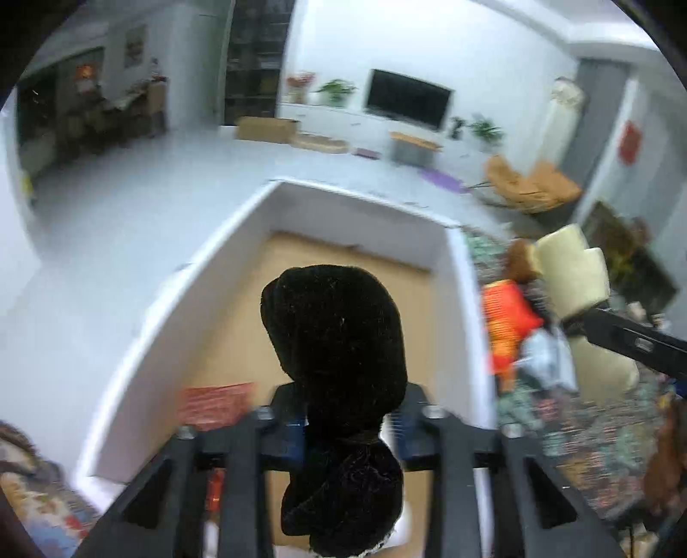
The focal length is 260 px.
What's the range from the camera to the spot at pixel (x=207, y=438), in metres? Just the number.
0.071
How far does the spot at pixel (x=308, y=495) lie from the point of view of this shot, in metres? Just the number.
0.079
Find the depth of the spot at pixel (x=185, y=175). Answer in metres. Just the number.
1.674
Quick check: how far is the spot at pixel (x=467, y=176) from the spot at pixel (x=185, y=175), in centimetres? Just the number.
267.8
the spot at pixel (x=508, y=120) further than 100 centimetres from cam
yes
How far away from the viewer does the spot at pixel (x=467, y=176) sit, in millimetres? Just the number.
2394
